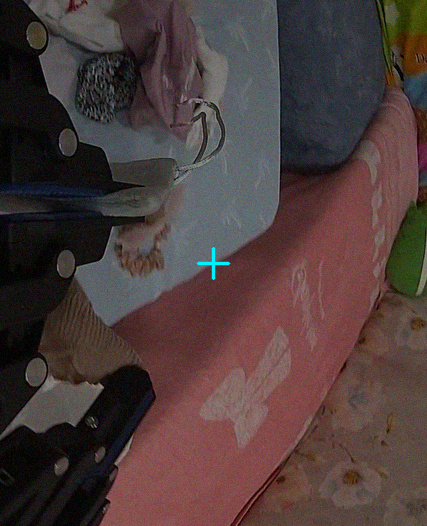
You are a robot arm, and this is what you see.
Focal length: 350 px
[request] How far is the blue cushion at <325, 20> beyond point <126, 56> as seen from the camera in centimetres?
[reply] 26.8 cm
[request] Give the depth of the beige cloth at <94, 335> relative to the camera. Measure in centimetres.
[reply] 16.3 cm
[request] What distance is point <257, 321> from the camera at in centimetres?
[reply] 55.8 cm
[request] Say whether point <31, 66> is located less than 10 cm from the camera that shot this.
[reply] Yes
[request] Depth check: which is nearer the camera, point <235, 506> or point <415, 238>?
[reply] Point <235, 506>
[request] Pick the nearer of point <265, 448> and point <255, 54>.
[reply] Point <255, 54>
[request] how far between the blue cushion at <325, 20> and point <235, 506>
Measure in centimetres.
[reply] 120.6 cm
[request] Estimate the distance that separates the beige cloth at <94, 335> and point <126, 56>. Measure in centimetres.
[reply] 24.0 cm
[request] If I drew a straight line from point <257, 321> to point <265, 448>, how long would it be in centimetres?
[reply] 45.5 cm
